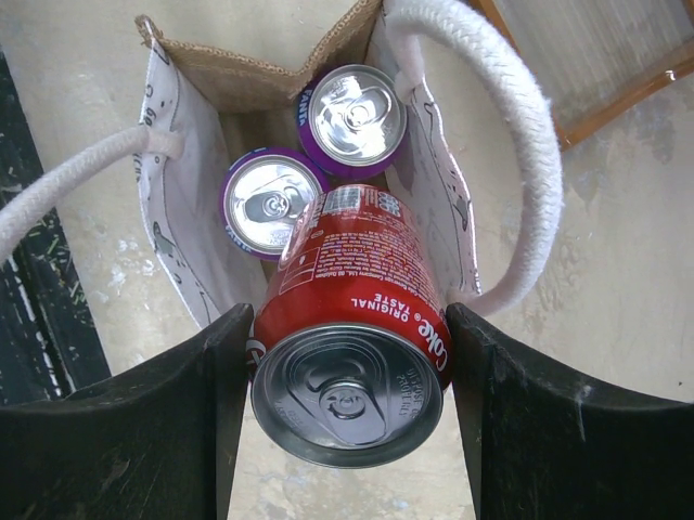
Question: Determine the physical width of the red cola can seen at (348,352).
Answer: Best guess: 6cm.

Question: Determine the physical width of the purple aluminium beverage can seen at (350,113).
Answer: Best guess: 6cm.

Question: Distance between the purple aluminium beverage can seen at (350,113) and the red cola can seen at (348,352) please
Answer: approx 16cm

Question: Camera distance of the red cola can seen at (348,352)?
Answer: The camera is 12cm from the red cola can seen at (348,352).

